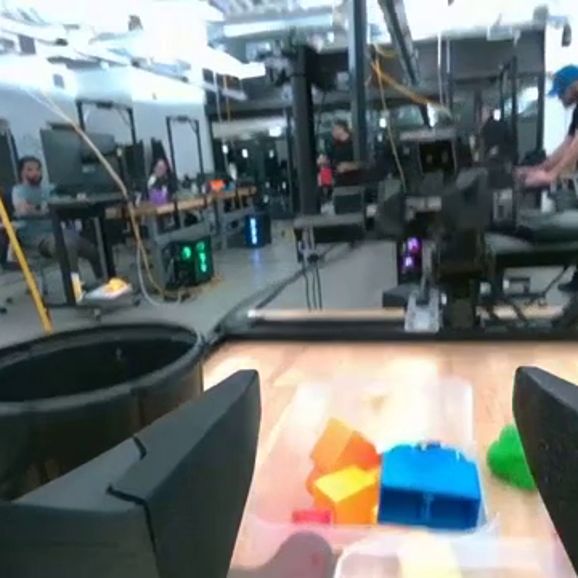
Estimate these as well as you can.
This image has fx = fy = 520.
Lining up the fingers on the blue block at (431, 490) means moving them 4.7 cm right and 16.6 cm down.
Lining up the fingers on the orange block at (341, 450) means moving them 0.8 cm left and 19.3 cm down.
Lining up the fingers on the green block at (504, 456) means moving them 12.7 cm right and 21.5 cm down.
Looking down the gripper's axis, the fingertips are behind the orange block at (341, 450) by 23.7 cm.
